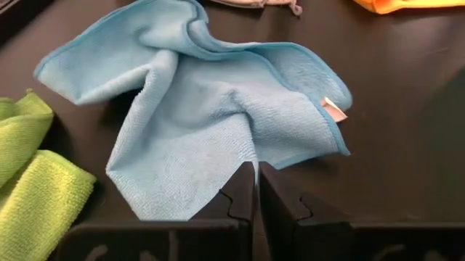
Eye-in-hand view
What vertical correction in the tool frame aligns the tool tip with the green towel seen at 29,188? down 0.032 m
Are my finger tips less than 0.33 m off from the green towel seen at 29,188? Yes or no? yes
